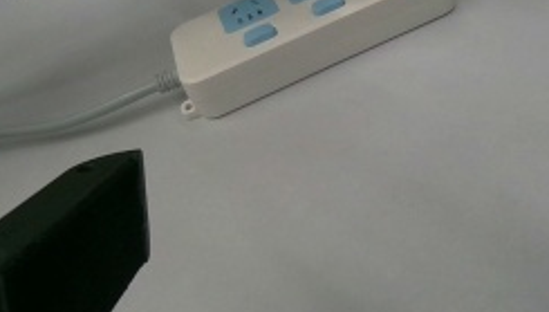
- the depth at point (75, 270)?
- 0.078 m.
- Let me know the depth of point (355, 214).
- 0.208 m.
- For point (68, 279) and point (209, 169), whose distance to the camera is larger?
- Point (209, 169).
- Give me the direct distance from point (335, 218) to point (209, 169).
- 0.079 m.
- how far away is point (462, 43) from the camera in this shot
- 0.251 m.
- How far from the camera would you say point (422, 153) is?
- 0.215 m.
